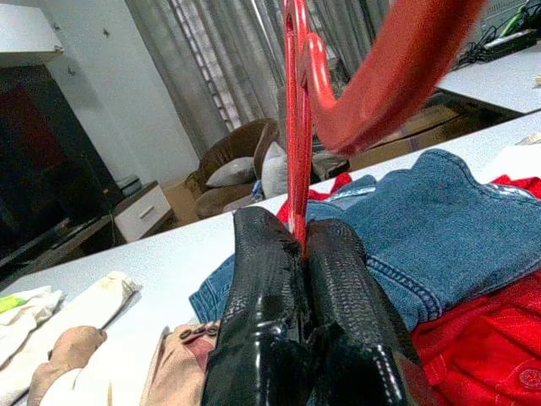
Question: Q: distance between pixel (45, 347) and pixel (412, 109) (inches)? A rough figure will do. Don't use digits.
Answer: twenty-four inches

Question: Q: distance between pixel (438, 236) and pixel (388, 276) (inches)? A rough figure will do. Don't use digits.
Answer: two inches

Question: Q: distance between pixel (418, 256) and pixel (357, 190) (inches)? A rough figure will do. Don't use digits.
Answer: eleven inches

